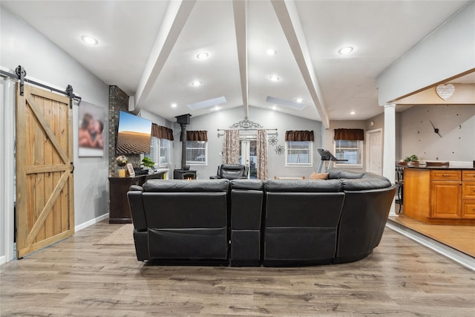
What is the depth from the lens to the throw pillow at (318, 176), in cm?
457.4
